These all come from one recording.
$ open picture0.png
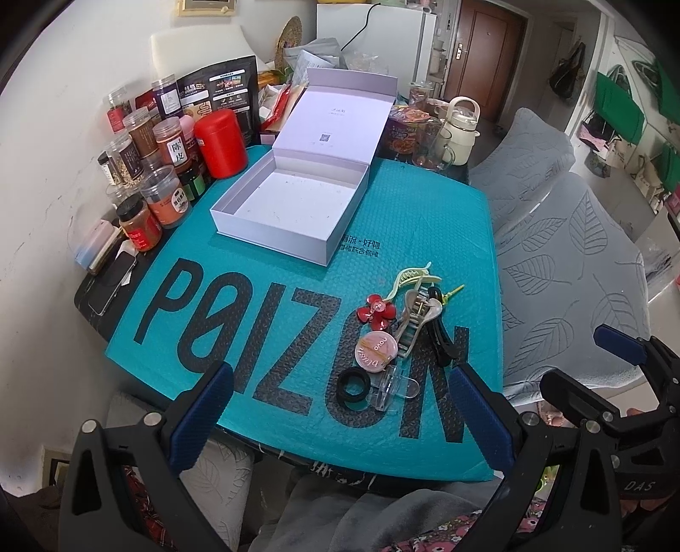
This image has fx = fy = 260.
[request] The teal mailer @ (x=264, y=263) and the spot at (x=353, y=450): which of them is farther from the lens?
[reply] The teal mailer @ (x=264, y=263).
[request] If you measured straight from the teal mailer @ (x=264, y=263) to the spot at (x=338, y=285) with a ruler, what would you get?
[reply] 12.6 cm.
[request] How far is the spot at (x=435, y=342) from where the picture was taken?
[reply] 33.6 cm.
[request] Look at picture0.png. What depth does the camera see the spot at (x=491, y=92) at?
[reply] 244.2 cm.
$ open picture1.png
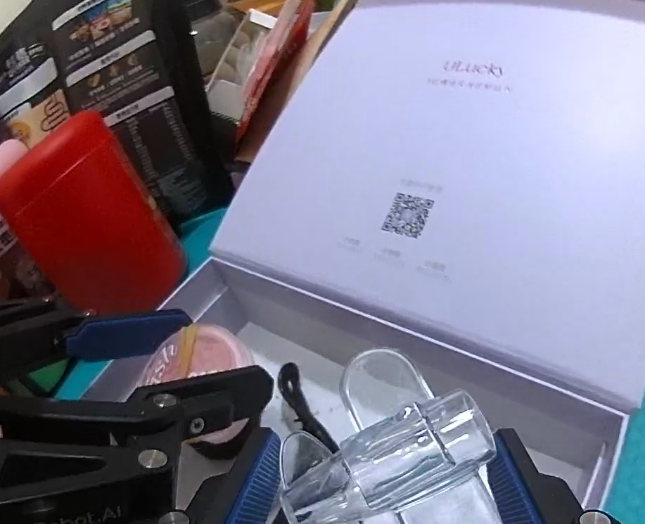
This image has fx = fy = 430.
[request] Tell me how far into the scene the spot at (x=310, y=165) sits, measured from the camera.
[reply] 22.2 cm.
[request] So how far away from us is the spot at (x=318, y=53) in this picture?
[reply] 28.1 cm.
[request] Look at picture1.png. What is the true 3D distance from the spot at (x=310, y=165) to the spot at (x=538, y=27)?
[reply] 14.4 cm.
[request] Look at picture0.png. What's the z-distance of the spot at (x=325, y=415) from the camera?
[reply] 28.9 cm.
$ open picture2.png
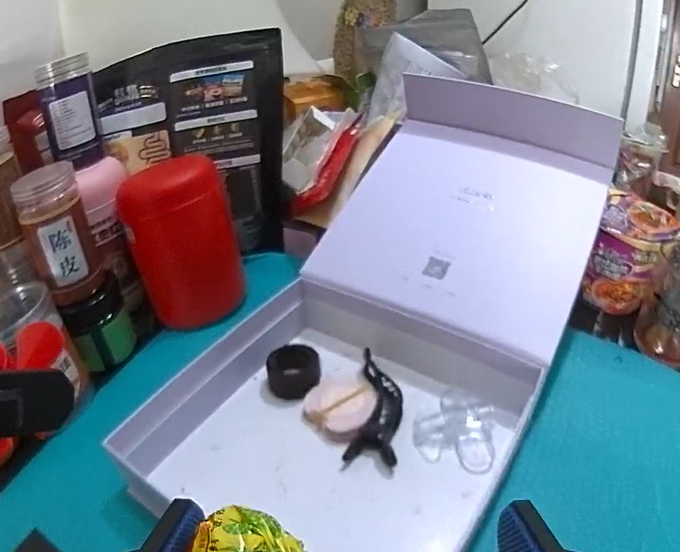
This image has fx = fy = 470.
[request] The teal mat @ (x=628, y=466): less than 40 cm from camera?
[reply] Yep.
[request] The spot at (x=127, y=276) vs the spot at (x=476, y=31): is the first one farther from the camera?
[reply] Nope.
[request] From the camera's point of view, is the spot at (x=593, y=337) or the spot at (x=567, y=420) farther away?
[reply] The spot at (x=593, y=337).
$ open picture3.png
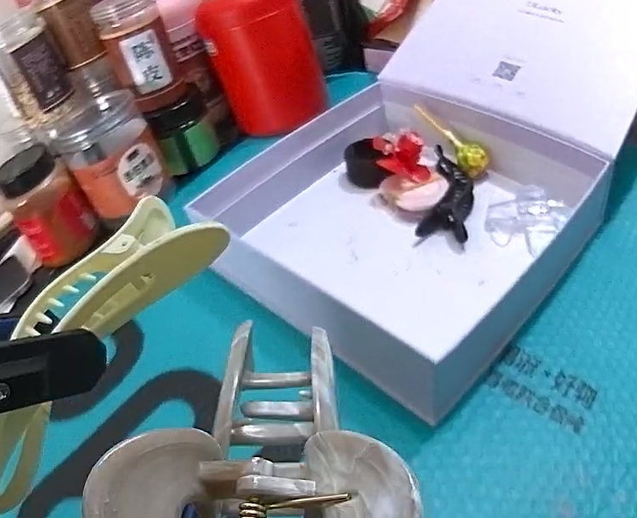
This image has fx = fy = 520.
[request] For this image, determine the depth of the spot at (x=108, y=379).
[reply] 33.7 cm.
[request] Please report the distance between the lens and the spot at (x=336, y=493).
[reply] 7.6 cm.
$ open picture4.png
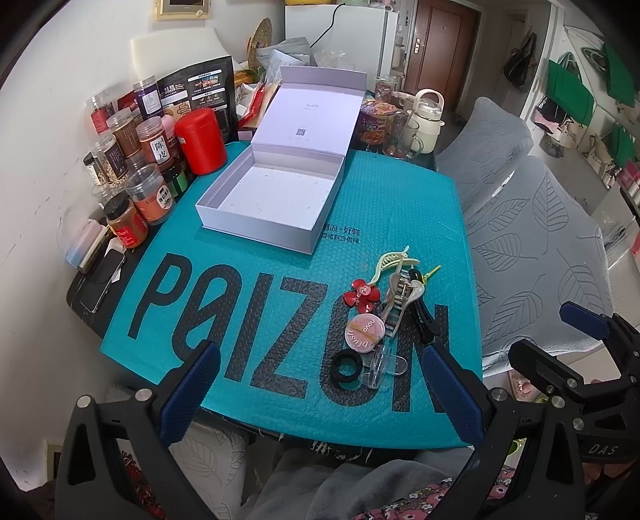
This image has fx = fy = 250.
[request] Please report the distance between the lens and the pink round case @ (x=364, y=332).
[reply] 31.7 cm.
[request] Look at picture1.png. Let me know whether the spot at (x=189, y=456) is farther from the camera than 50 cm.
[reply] Nope.
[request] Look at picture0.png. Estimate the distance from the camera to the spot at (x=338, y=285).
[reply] 39.0 cm.
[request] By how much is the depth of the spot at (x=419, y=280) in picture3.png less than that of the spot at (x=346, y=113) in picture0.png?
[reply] 13.8 cm.
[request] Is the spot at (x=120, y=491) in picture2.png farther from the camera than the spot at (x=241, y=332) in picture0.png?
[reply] Nope.
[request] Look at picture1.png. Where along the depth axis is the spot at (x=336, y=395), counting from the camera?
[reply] 21.2 cm.
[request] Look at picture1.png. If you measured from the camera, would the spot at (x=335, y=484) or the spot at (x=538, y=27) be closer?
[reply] The spot at (x=335, y=484).
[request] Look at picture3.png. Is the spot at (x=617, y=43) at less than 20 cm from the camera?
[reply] Nope.
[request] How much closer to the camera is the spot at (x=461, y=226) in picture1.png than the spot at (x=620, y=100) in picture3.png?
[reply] 17.1 cm.
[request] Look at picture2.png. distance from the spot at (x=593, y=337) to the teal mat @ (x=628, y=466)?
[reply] 14.1 cm.
